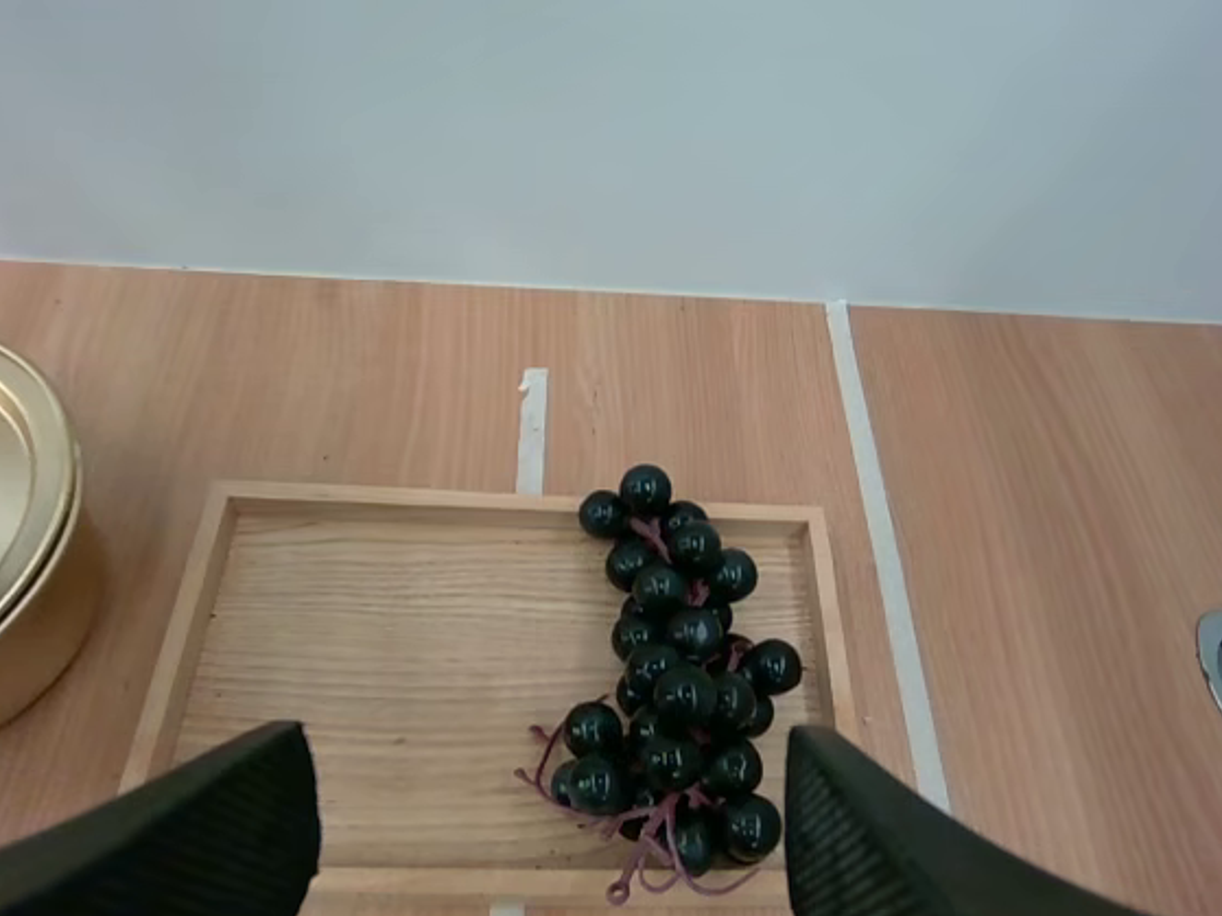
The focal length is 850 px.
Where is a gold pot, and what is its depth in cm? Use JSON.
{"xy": [20, 567], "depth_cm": 27.1}
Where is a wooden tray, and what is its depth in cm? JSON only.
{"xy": [418, 624], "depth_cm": 34.5}
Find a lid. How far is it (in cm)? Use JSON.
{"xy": [7, 438], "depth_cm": 30.0}
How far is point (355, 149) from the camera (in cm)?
38.9
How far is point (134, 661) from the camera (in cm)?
33.4
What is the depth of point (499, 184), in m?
0.408
